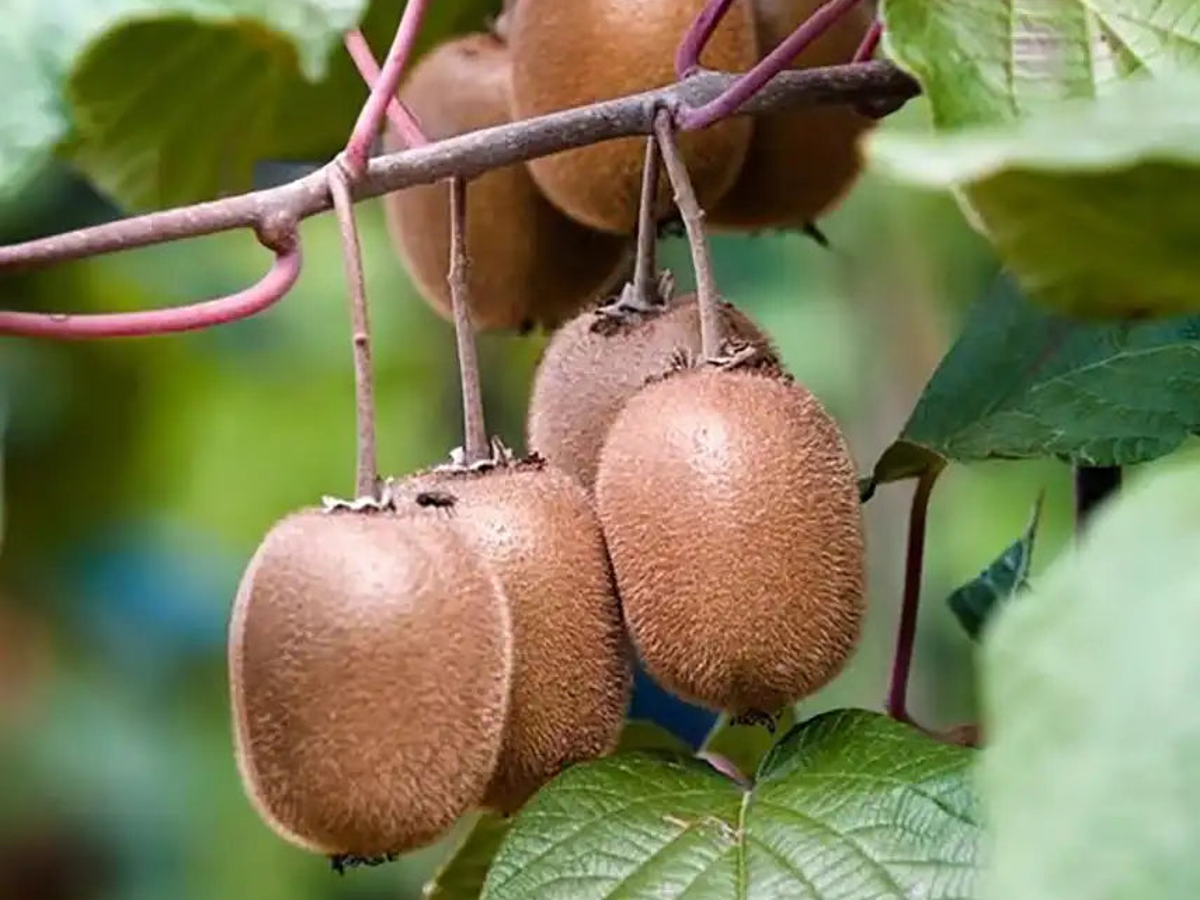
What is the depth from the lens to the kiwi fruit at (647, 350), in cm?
104.6
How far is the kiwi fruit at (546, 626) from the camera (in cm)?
100.5
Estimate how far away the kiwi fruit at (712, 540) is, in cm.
99.7
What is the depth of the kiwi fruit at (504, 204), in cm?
112.6
